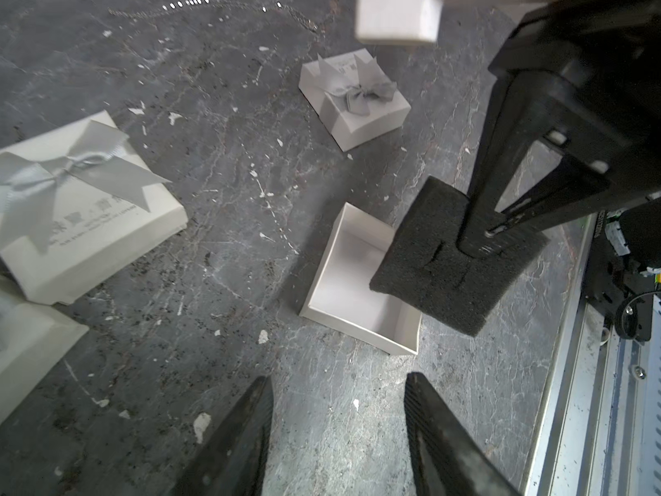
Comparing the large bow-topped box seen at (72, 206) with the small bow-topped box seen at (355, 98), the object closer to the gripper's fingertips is the large bow-topped box.
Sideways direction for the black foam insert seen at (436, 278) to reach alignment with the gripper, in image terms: left.
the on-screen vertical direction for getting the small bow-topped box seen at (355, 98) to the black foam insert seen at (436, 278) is down
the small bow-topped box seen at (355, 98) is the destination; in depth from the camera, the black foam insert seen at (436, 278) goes farther
